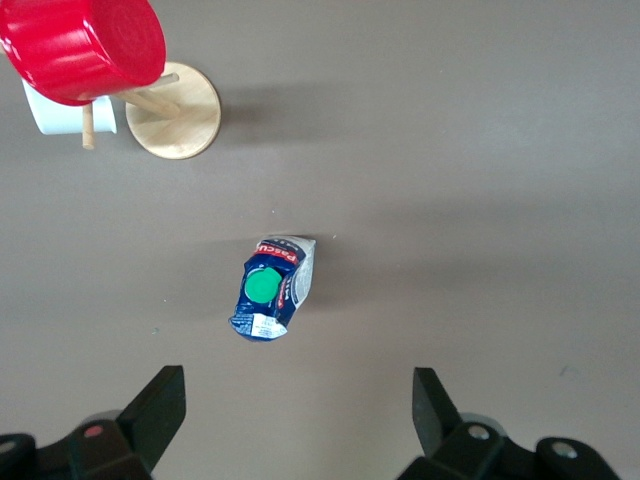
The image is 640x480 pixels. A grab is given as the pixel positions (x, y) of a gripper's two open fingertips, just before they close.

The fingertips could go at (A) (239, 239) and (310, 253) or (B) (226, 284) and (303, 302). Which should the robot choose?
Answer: B

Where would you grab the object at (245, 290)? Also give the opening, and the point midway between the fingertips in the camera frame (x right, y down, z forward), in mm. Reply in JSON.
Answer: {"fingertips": [[232, 286], [299, 295]], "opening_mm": 69, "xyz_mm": [-58, 48, 397]}

